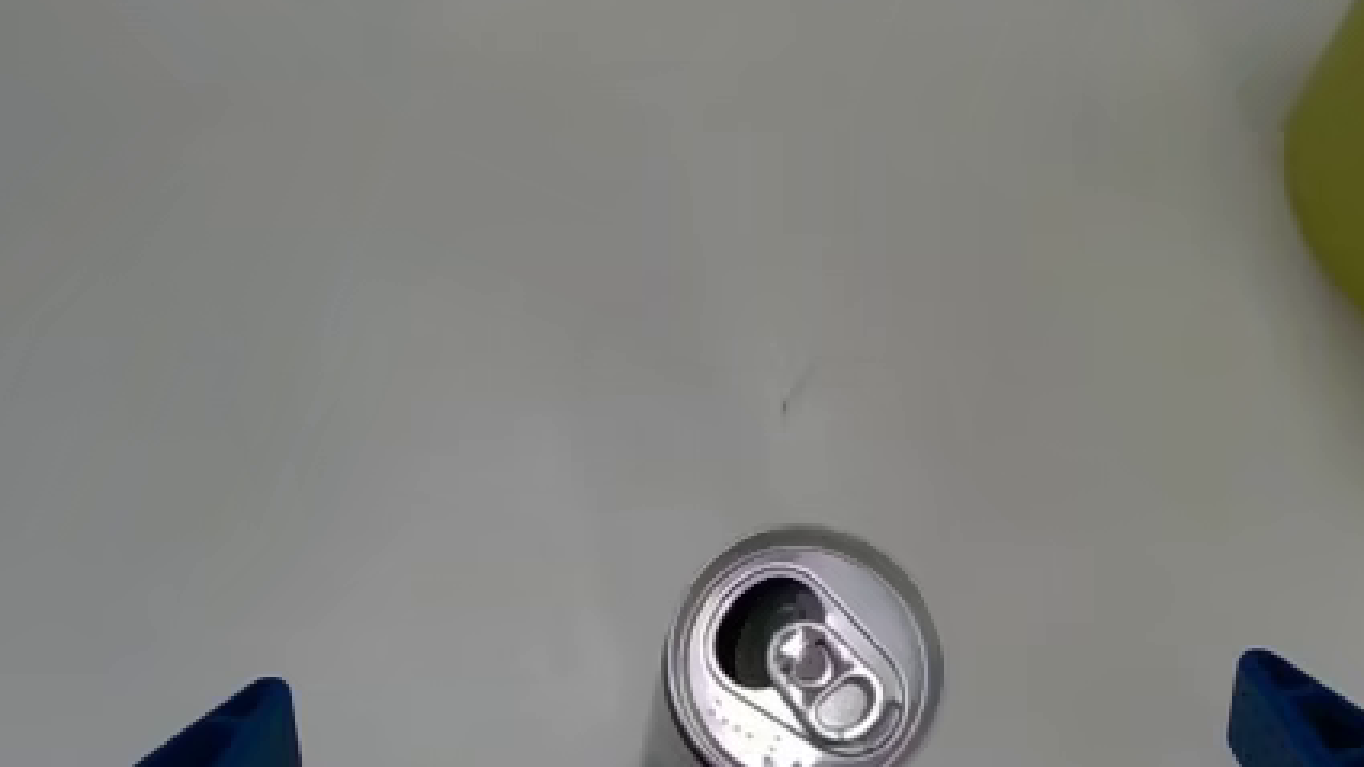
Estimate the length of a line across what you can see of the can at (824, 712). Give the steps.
Physical size ≈ 4.9 cm
Edges: (664, 643), (912, 750)
Size in the image = sqrt((912 - 664)^2 + (750 - 643)^2) = 270 px
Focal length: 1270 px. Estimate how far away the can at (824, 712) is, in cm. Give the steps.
Depth = focal length * physical size / size in the image = 1270 * 4.9 / 270 = 23.0 cm
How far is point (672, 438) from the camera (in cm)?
35.5
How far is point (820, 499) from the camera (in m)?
0.35
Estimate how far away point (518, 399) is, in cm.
35.5
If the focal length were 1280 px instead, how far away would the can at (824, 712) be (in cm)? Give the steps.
Depth = focal length * physical size / size in the image = 1280 * 4.9 / 270 = 23.2 cm
